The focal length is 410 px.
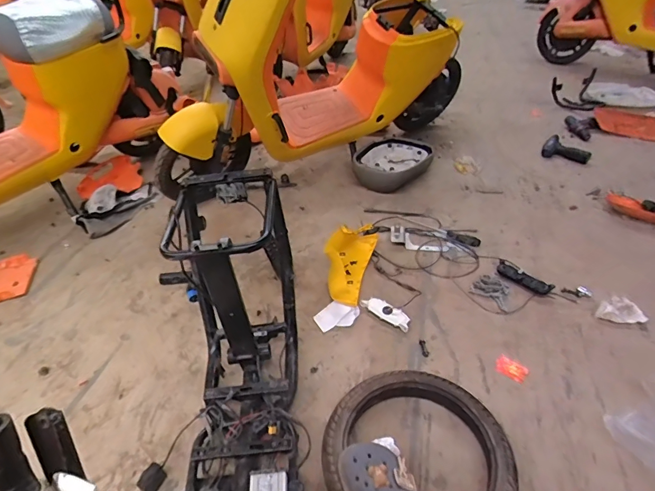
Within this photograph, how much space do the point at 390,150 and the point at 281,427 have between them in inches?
52.41

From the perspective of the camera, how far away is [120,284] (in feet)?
4.186

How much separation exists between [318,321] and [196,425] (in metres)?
0.395

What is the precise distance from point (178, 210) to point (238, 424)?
0.472m

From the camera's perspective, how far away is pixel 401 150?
1829 millimetres

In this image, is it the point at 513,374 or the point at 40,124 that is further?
the point at 40,124

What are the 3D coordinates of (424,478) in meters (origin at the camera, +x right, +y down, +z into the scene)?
(0.200, 0.479, 0.845)

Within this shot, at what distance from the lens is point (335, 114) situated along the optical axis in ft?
5.575

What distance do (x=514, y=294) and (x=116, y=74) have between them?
1588 mm

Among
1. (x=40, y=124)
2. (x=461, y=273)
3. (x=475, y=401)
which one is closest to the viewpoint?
(x=475, y=401)

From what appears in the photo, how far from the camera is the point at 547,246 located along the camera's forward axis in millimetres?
1375

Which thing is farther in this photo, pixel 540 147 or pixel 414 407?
pixel 540 147

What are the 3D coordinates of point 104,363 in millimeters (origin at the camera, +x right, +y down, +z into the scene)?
(-576, 305, 1060)

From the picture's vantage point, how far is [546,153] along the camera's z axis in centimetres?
202.7

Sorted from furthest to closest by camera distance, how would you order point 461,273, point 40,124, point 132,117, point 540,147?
point 540,147
point 132,117
point 40,124
point 461,273

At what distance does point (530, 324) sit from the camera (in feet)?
3.735

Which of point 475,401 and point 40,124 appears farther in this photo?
point 40,124

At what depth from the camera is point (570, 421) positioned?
92.2cm

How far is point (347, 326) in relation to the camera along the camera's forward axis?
3.687 ft

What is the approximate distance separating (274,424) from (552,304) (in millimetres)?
862

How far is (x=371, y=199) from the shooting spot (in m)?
1.623

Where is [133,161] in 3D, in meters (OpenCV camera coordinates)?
(-0.888, -0.386, 1.879)

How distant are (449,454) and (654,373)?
620 mm
